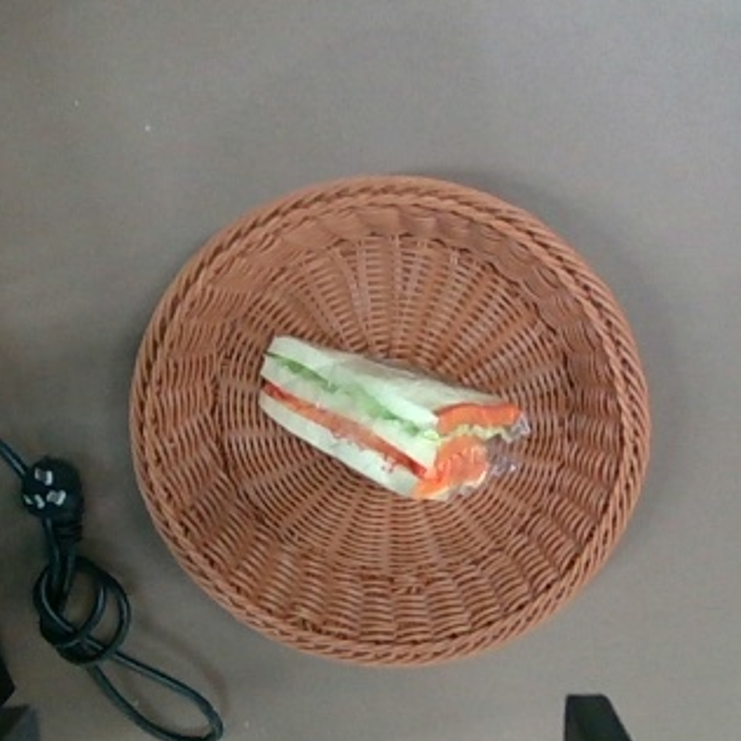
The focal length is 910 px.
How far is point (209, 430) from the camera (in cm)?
53.6
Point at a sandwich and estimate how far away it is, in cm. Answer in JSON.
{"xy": [383, 420], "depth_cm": 46.9}
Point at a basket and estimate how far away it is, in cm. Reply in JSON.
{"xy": [214, 502], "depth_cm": 53.9}
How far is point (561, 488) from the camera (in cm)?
54.6
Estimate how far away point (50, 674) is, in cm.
60.3
